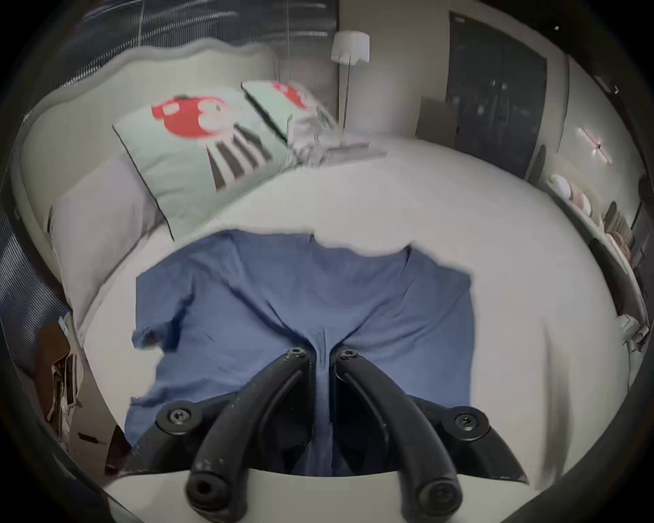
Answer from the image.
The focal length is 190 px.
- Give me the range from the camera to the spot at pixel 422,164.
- Roughly 59.2 cm.
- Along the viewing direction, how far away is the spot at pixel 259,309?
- Roughly 18.6 cm.
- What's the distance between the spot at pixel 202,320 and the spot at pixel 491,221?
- Roughly 59.2 cm.
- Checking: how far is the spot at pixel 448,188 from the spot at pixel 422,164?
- Roughly 19.0 cm.
